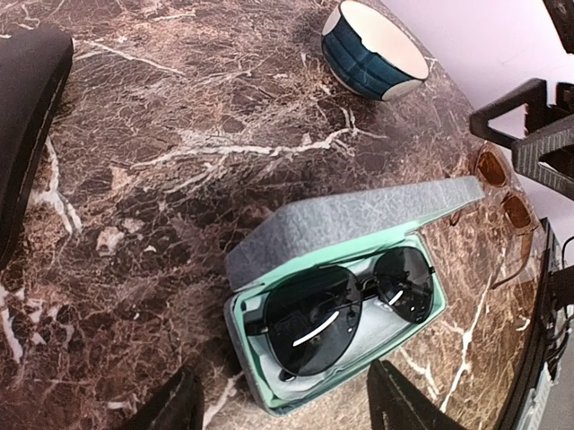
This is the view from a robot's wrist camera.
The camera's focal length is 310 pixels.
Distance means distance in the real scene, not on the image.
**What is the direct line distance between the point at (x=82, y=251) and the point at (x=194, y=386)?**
9.7 cm

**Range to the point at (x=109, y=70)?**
17.7 cm

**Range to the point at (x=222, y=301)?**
15.6 cm

